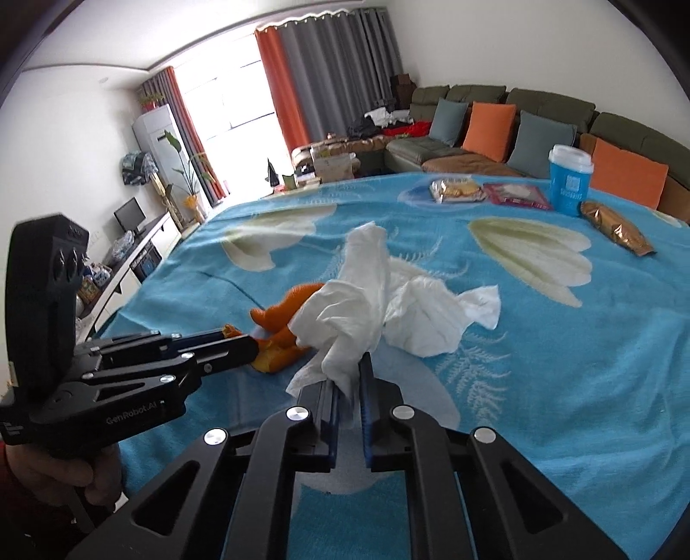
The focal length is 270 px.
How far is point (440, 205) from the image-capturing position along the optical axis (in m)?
0.272

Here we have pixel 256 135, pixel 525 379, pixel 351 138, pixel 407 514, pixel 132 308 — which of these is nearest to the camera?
pixel 407 514

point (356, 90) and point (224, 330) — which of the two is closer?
point (224, 330)

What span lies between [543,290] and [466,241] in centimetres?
8.3

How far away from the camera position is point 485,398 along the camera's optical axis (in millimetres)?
118

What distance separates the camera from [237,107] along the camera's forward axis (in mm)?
2835

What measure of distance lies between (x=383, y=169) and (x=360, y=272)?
7.907 ft

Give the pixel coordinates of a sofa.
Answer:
(552, 106)

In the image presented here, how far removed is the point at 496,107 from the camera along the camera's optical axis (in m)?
1.197

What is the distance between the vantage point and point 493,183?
28.8 cm

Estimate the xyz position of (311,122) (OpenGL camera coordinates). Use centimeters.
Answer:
(-50.4, 245.8, -308.5)

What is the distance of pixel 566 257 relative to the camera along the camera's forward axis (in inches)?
6.82

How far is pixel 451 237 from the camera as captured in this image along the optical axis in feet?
0.738

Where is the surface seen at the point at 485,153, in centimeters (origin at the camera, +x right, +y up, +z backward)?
(92.1, 96.9, -139.6)

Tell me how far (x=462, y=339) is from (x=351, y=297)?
0.256 feet

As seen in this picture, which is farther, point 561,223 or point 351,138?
point 351,138

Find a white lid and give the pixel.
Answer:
(571, 158)

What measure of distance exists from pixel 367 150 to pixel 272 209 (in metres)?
2.130

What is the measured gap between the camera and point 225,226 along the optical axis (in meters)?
0.372
